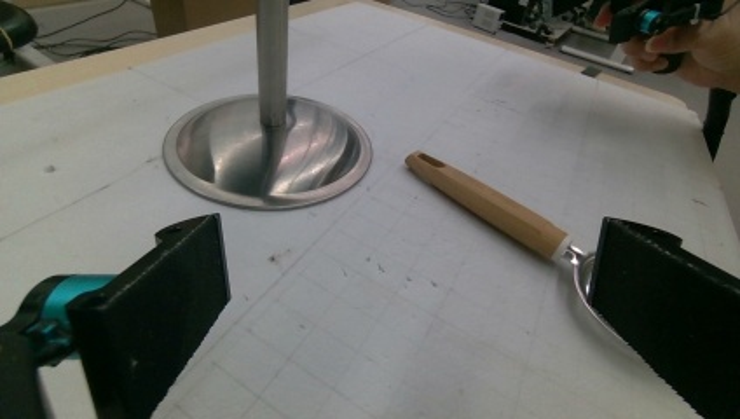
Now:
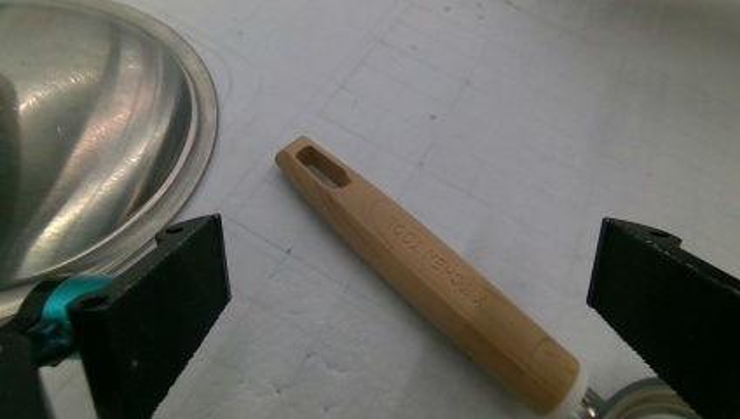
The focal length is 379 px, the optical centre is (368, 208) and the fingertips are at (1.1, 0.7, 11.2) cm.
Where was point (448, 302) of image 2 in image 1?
[498, 205]
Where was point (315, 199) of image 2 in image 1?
[429, 173]
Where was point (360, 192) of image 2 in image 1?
[452, 169]
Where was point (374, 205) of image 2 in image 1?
[459, 173]
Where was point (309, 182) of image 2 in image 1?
[425, 166]
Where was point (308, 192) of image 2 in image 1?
[424, 171]
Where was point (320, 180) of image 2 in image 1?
[431, 165]
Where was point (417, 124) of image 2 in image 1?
[470, 156]
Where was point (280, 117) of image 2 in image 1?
[400, 148]
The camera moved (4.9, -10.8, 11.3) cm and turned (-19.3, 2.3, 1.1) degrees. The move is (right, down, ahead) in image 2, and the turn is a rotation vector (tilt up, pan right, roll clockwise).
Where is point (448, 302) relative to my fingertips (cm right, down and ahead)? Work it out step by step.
Same point in image 1: (498, 205)
Lens distortion: small
Corrected for the turn = (498, 205) rotated by (19.3, -2.3, -1.1) degrees = (487, 70)
Shift in y = 70 - 302 = -232 px
Pixels from centre = 70 - 208 = -138 px
Depth = (focal length * move down - pixels from centre * move ahead) / shift = (379 * (-10.8) - (-138) * 11.3) / (-232) = (-4093.2 - (-1559.4)) / (-232) = -2533.8 / (-232) = 10.9 cm
Right of the camera = (x - centre x) * depth / focal length = (448 - 368) * 10.9 / 379 = 2.3 cm
Down from the camera = (y - centre y) * depth / focal length = (302 - 208) * 10.9 / 379 = 2.7 cm
From the fingertips = (right, down, depth) - fingertips = (2.3, 2.7, 10.9) - (1.1, 0.7, 11.2) = (1.2, 2.0, -0.3) cm
Would the fingertips close on that exact spot? no
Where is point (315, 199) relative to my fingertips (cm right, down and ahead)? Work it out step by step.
Same point in image 1: (429, 173)
Lens distortion: small
Corrected for the turn = (429, 173) rotated by (19.3, -2.3, -1.1) degrees = (416, 34)
Shift in y = 34 - 199 = -165 px
Pixels from centre = 34 - 208 = -174 px
Depth = (focal length * move down - pixels from centre * move ahead) / shift = (379 * (-10.8) - (-174) * 11.3) / (-165) = (-4093.2 - (-1966.2)) / (-165) = -2127 / (-165) = 12.9 cm
Right of the camera = (x - centre x) * depth / focal length = (315 - 368) * 12.9 / 379 = -1.8 cm
Down from the camera = (y - centre y) * depth / focal length = (199 - 208) * 12.9 / 379 = -0.3 cm
From the fingertips = (right, down, depth) - fingertips = (-1.8, -0.3, 12.9) - (1.1, 0.7, 11.2) = (-2.9, -1.0, 1.7) cm
Would the fingertips close on that exact spot? no
